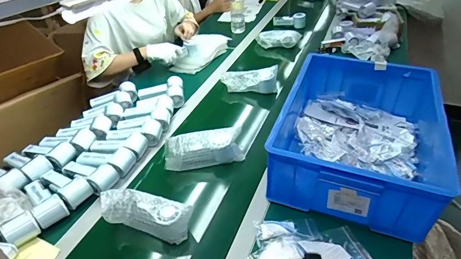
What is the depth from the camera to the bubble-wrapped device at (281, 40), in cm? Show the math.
Opposite edges: (255, 38), (301, 37)
True size across the line of sight ≈ 20.0 cm
Apparent size = √((301 − 255)² + (38 − 37)²) = 46 px
Focal length ≈ 320 px
Distance = focal length × true size ÷ apparent size = 320 × 20.0 ÷ 46 = 139.1 cm
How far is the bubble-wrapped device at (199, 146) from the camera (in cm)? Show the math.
Opposite edges: (164, 166), (244, 154)
True size across the line of sight ≈ 21.4 cm
Apparent size = √((244 − 164)² + (166 − 154)²) = 81 px
Distance = focal length × true size ÷ apparent size = 320 × 21.4 ÷ 81 = 84.5 cm
